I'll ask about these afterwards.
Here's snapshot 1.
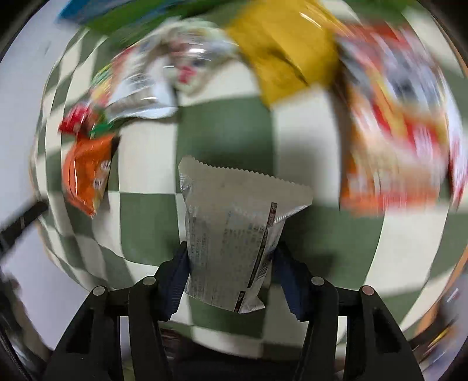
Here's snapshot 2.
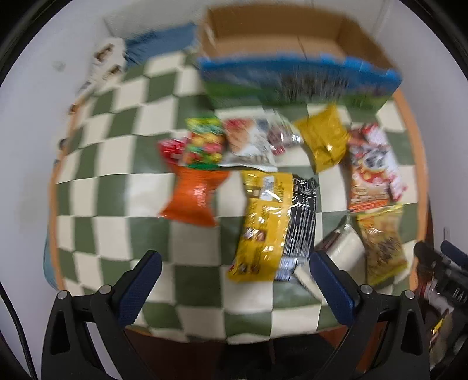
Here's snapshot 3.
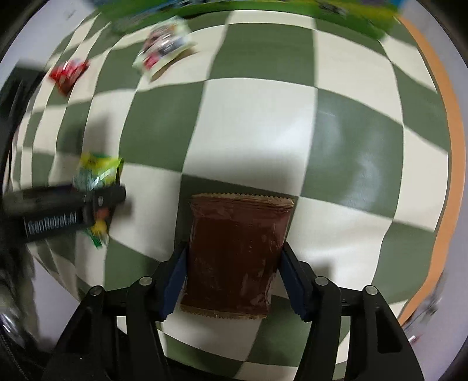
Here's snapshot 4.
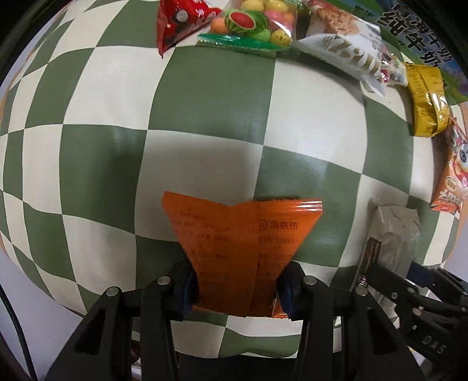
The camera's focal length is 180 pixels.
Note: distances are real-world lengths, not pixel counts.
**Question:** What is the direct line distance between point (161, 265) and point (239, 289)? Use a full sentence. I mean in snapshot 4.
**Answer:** Between point (161, 265) and point (239, 289), the distance is 5.8 centimetres.

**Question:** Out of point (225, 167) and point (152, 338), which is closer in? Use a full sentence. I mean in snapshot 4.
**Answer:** Point (225, 167) and point (152, 338) differ in depth, and the closer of them is point (152, 338).

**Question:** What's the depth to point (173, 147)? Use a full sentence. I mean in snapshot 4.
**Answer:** The distance between the lens and point (173, 147) is 10.1 centimetres.

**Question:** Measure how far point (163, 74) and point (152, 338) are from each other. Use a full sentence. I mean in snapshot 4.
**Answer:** The segment joining point (163, 74) and point (152, 338) has a length of 14.1 centimetres.

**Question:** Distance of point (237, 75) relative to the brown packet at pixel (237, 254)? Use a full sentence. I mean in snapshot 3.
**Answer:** The straight-line distance between the brown packet at pixel (237, 254) and point (237, 75) is 12.1 centimetres.

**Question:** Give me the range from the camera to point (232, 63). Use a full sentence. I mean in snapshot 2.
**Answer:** Measured from the camera, point (232, 63) is 14.4 centimetres away.

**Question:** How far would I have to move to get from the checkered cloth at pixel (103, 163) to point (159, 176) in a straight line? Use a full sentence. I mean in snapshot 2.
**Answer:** A string stretched from the checkered cloth at pixel (103, 163) to point (159, 176) would measure 12.6 centimetres.

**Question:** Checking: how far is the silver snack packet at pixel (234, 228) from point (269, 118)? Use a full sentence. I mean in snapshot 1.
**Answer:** A string stretched from the silver snack packet at pixel (234, 228) to point (269, 118) would measure 7.7 centimetres.

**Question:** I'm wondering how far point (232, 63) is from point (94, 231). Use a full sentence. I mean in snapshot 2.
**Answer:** Measured in 3D, the distance from point (94, 231) to point (232, 63) is 31.8 centimetres.

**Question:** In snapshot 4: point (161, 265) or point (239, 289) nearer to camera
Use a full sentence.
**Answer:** Between point (161, 265) and point (239, 289), the one more in the foreground is point (239, 289).

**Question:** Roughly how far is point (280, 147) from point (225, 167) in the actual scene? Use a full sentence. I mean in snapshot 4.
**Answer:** Point (225, 167) lies at a distance from point (280, 147) of about 3.6 centimetres.

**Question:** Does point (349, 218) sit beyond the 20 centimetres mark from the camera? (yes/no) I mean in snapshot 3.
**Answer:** No

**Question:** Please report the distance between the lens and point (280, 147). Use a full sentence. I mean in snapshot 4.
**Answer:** From the lens, point (280, 147) is about 10.5 centimetres away.

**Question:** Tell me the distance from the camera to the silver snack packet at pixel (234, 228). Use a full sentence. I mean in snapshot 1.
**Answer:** The silver snack packet at pixel (234, 228) is at a depth of 9.4 centimetres.

